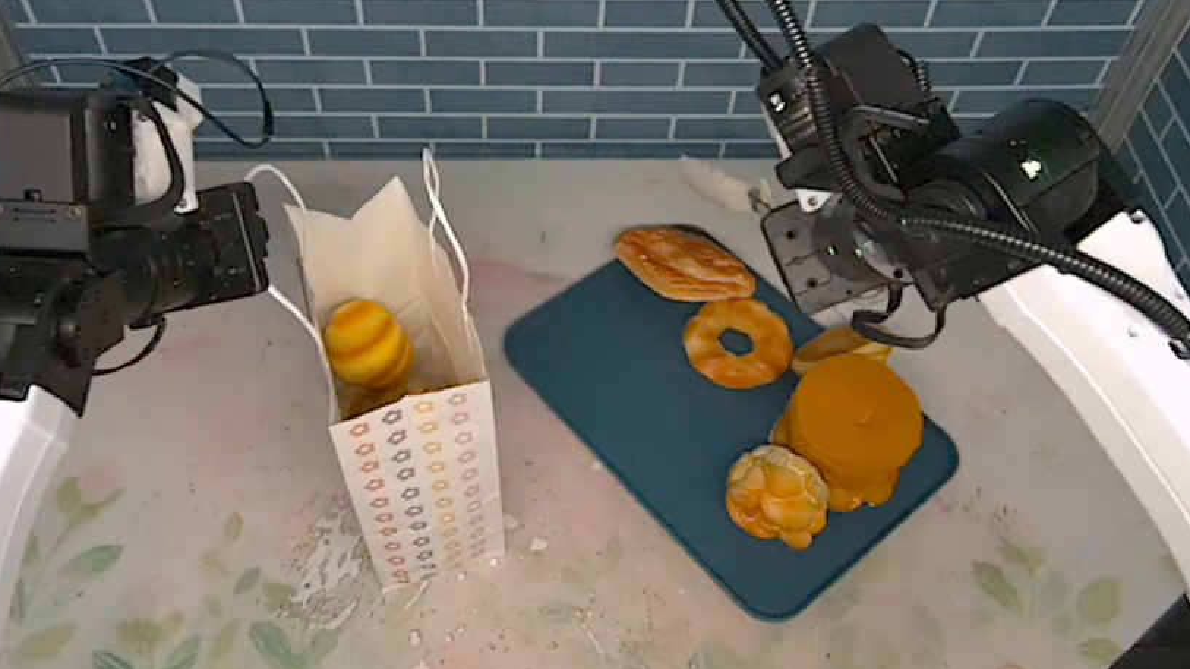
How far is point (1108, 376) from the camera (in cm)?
45.1
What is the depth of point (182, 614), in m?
0.90
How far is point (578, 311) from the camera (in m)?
1.11
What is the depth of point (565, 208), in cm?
112.8
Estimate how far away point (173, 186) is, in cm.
59.9
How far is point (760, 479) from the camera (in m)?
0.90
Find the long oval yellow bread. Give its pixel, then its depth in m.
(369, 354), 0.897 m
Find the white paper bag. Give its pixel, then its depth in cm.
(409, 403), 72.9 cm
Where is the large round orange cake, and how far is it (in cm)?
(858, 419), 92.3 cm
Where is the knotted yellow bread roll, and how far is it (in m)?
(776, 492), 0.893 m
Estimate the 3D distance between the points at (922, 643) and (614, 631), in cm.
25.5
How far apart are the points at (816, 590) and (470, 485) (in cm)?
32.0
